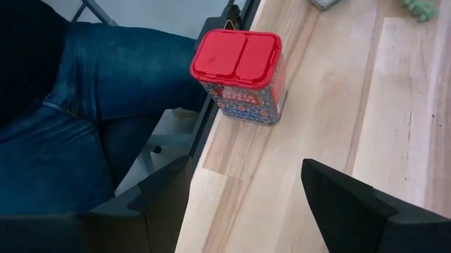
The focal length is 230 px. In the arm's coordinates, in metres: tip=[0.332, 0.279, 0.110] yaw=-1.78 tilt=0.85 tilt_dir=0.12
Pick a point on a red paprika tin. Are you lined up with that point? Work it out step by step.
Red paprika tin: at (238, 64)
Spot straight below the gripper: (280, 197)
Error right in the image ≈ -0.011 m
Error up in the image ≈ 0.086 m
Image right, in the arm's axes = (cos(yaw), sin(yaw)) = (cos(-1.78), sin(-1.78)) = (-0.208, -0.978)
Image up, in the arm's axes = (-sin(yaw), cos(yaw)) = (0.978, -0.208)
Move = error right × image right + error up × image up = -0.011 × (-0.208, -0.978) + 0.086 × (0.978, -0.208) = (0.086, -0.007) m
New position = tip + move = (0.332, 0.279) + (0.086, -0.007) = (0.418, 0.272) m
Distance to move = √(0.086² + (-0.007)²) = 0.086 m
Lined up (within 0.02 m)? 0.086 ≥ 0.02, so no
